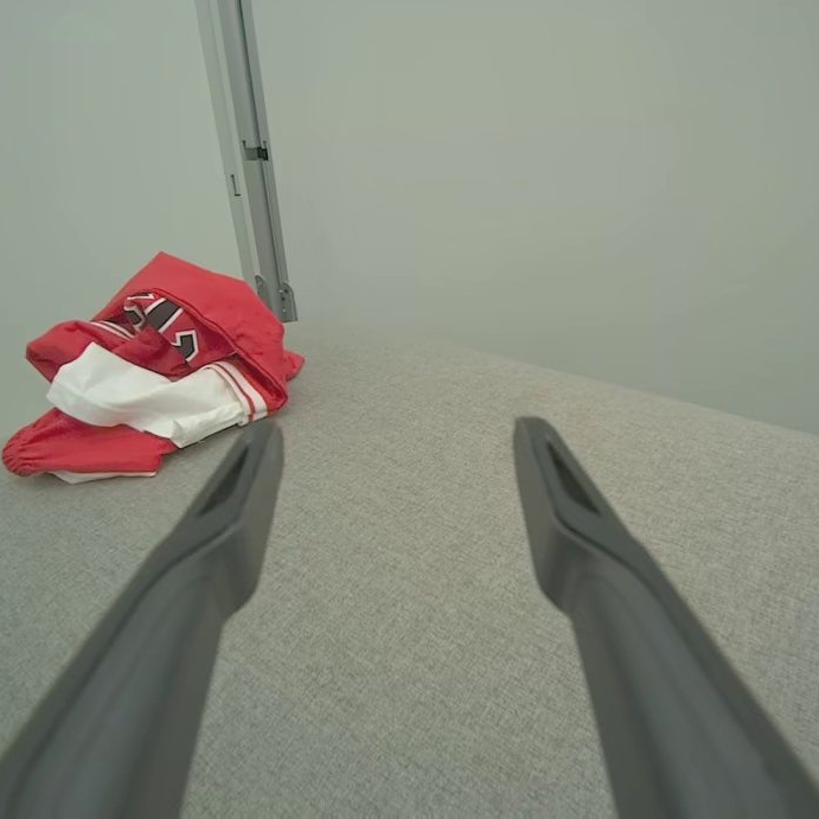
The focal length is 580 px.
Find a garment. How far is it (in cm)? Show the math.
Location: (173, 370)
Edges: (14, 471), (261, 303)
Apparent size = sqrt((261 - 14)**2 + (471 - 303)**2) = 299 px
Physical size ~ 20.4 cm
Depth = focal length * physical size / apparent size = 580 * 20.4 / 299 = 39.6 cm
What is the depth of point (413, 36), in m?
0.811
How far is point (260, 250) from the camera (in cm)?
117.5
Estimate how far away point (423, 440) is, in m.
0.402
